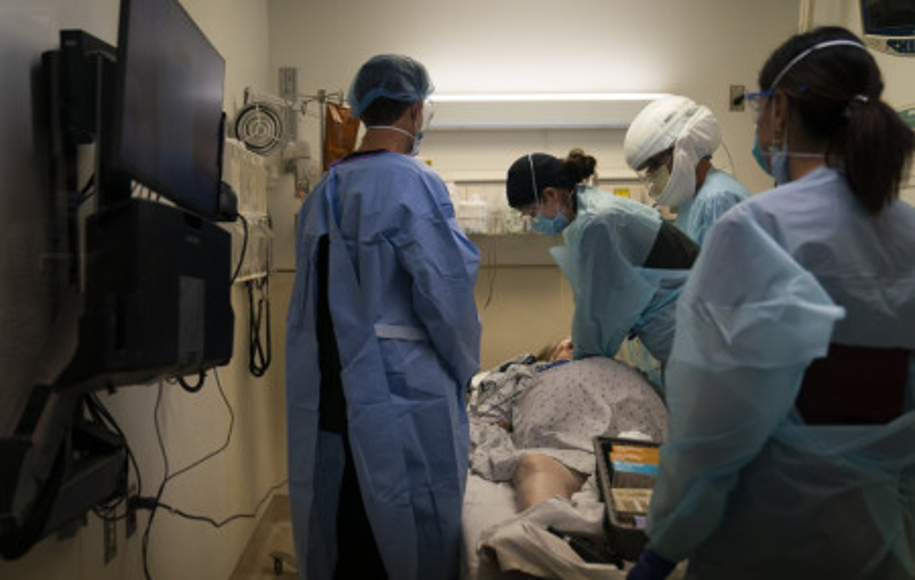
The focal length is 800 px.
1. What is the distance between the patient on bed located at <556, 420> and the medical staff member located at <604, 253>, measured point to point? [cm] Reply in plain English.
About 50 cm.
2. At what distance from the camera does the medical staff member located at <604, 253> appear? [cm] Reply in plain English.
I'd say 230 cm.
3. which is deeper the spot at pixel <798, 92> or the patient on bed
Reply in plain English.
Probably the patient on bed.
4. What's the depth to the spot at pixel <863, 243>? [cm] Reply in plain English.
Roughly 130 cm.
